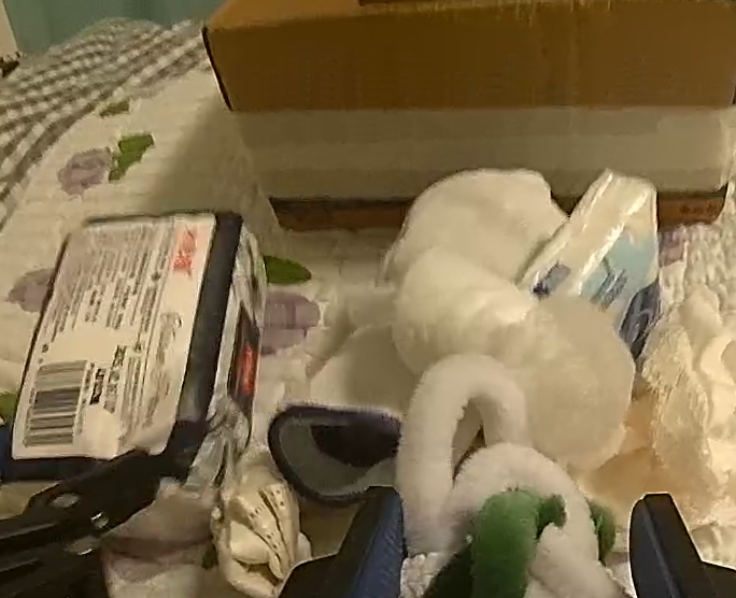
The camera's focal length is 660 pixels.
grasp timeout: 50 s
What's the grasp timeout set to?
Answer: 50 s
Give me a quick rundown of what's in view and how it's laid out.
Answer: A cluttered bed or similar soft surface with a quilted floral cover, and a cardboard box across the back. A dark-edged package with a white label sits on the left, with fluffy white plush-like items in the middle and a shiny white and blue packet behind them. Dark gripper parts show along the bottom edge.
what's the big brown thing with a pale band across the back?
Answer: a cardboard box
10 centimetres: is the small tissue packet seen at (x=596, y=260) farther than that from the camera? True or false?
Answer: true
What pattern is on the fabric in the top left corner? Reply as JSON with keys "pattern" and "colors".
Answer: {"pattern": "checkered", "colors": ["gray", "white"]}
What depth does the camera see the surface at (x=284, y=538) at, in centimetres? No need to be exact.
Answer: 16 centimetres
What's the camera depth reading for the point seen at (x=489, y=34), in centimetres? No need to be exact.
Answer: 22 centimetres
